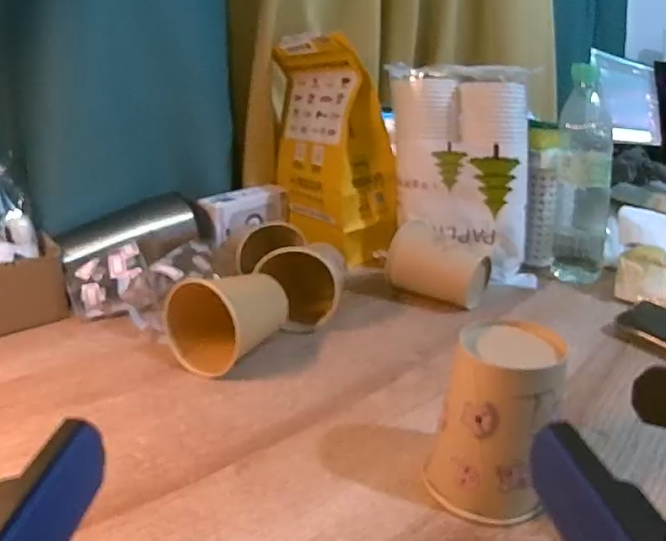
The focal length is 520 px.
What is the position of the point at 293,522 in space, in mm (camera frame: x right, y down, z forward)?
(-18, 121, 227)

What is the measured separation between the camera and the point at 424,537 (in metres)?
0.217

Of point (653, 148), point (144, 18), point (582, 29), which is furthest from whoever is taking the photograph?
point (653, 148)

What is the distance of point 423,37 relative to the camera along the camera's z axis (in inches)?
30.86

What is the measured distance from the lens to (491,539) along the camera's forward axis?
213 mm

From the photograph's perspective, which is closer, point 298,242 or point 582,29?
point 298,242

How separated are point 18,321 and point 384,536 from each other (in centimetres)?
37.0

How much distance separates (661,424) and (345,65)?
0.492 metres

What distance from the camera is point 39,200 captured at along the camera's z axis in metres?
0.474

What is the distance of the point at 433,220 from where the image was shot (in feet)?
1.764

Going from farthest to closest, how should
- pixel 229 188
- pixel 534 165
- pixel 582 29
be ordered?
pixel 582 29 > pixel 229 188 > pixel 534 165

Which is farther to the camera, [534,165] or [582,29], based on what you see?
[582,29]

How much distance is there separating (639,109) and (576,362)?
1.599 metres

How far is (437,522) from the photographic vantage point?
226 mm

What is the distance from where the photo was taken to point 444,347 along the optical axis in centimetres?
40.5

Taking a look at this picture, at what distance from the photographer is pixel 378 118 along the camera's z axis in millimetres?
562

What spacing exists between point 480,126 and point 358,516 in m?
0.398

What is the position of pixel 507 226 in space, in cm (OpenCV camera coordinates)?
(18.2, -4.7, 51.6)

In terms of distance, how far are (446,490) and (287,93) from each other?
1.750 feet

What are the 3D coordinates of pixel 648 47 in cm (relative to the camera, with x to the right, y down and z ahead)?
(141.3, -100.0, 183.8)

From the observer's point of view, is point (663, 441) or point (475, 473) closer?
point (475, 473)

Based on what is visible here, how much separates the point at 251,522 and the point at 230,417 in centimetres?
9.4

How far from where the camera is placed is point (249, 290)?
0.373 m
